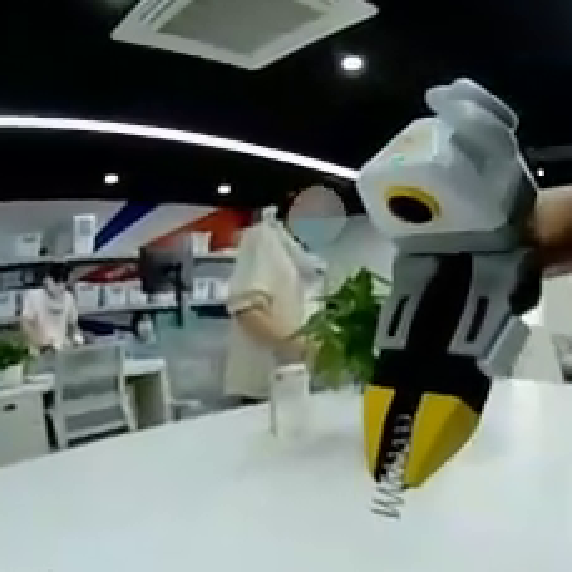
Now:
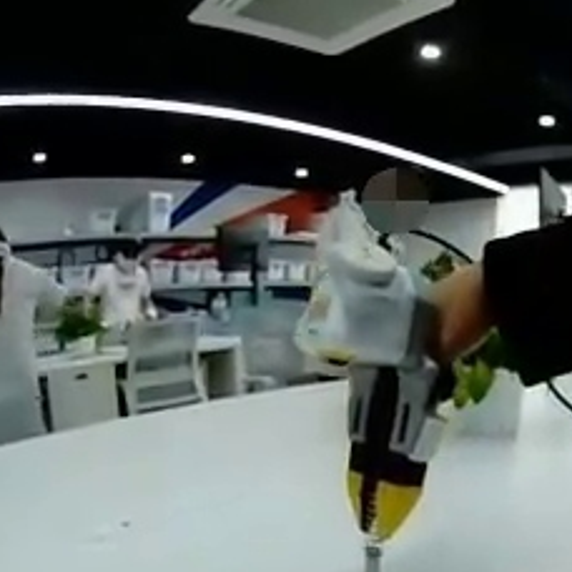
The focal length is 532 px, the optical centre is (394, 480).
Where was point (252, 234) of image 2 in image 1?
[175, 254]
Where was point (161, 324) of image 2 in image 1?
[88, 350]
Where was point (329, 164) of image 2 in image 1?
[252, 180]
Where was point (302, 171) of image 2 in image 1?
[225, 188]
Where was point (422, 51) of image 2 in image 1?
[344, 63]
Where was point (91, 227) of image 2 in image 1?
[16, 251]
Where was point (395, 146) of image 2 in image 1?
[317, 159]
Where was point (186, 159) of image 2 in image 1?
[110, 179]
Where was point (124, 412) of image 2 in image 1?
[53, 444]
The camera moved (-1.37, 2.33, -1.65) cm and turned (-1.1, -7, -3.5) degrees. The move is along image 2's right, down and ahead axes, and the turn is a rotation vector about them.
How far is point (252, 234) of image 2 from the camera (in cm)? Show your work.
Match in image 1: (175, 254)
Lens distortion: too large to triangulate
Depth by eye ~ 386.9 cm
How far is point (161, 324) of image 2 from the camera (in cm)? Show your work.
Match in image 1: (88, 350)
Lens distortion: too large to triangulate
Depth by eye ~ 283.7 cm
